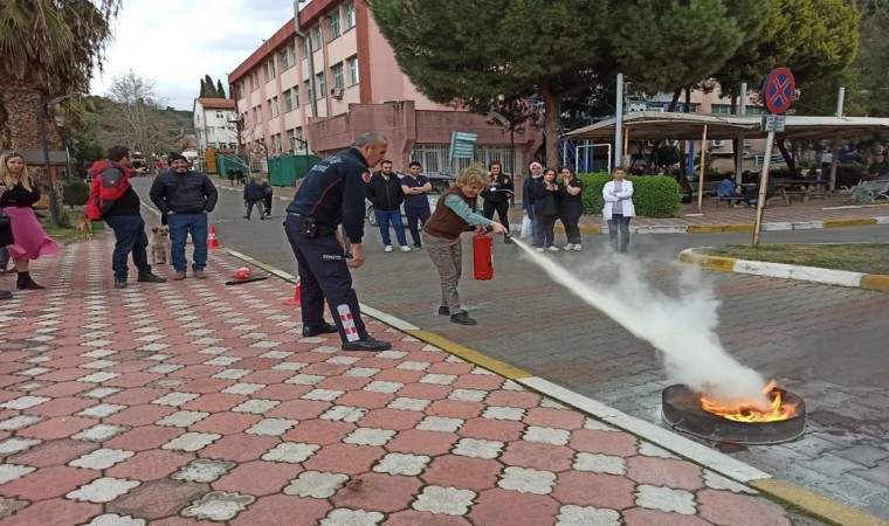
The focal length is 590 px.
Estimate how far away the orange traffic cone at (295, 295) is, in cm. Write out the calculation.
Opposite edges: (300, 279), (286, 304)
True span ~ 32.7 cm
Span in pixels = sqrt((300 - 286)**2 + (304 - 279)**2) = 29 px
Depth = focal length * true span / span in pixels = 590 * 32.7 / 29 = 665.3 cm
